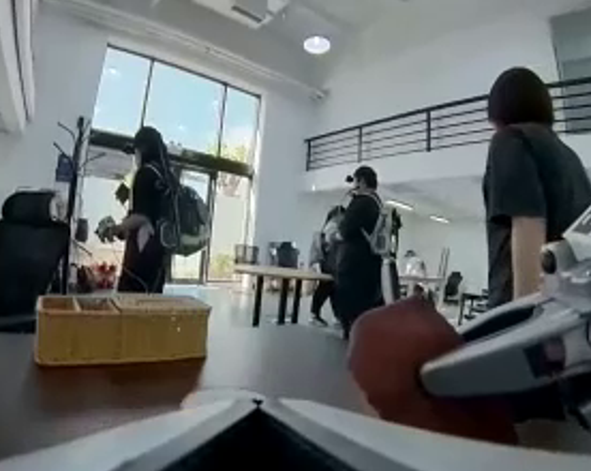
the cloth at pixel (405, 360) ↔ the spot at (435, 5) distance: 618 cm.
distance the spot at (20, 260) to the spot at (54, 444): 136 cm.
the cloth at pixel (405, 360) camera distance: 21 cm.
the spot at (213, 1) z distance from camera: 458 cm.
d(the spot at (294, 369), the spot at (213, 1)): 593 cm.
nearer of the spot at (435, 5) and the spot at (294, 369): The spot at (294, 369).
